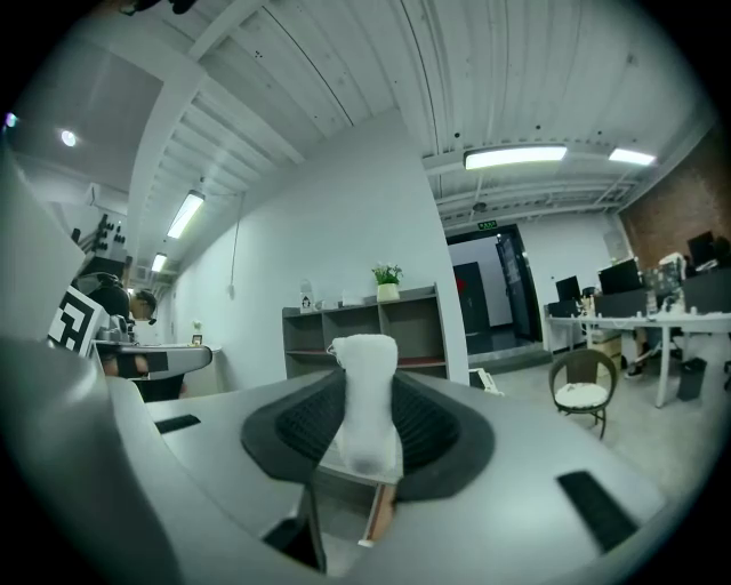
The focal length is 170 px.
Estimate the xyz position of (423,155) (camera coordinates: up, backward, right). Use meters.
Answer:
(1.473, -1.588, 0.626)

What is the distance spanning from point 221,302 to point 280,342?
1.116 meters

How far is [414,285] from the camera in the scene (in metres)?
0.810

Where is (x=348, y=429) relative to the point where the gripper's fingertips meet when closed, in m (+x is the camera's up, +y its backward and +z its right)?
(-0.040, 0.012, -0.005)

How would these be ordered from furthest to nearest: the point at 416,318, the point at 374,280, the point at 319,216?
the point at 319,216, the point at 374,280, the point at 416,318

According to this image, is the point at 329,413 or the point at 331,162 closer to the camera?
the point at 329,413

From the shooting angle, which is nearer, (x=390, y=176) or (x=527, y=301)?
(x=390, y=176)

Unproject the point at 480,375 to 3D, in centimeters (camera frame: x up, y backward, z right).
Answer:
(-78.7, -130.2, 102.9)

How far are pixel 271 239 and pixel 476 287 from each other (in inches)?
155.19

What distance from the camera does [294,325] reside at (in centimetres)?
101.0

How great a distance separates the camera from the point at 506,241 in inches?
117.72

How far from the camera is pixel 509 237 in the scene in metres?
2.841

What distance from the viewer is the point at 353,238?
97.8 centimetres

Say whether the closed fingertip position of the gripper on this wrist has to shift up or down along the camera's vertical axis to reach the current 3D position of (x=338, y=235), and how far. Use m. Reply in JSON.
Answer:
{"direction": "up", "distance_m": 0.376}

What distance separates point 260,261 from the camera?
1.323 m

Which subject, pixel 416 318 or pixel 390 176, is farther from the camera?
pixel 390 176

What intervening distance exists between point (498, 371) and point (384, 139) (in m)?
3.414

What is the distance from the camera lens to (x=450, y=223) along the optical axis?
111.73 inches

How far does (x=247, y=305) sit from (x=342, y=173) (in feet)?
4.364

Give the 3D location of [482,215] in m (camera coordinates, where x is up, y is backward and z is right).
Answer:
(1.277, -2.547, 2.018)

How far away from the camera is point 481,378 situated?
1224 millimetres

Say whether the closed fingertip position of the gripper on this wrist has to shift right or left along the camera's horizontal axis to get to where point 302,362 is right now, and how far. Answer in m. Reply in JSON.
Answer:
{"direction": "left", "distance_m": 0.396}

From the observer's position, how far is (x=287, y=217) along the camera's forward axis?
1262 mm

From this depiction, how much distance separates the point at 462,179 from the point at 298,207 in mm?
2069

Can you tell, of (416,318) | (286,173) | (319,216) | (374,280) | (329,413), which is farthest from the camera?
(286,173)

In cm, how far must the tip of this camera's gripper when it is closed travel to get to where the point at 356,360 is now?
0.9

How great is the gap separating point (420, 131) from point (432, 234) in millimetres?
1363
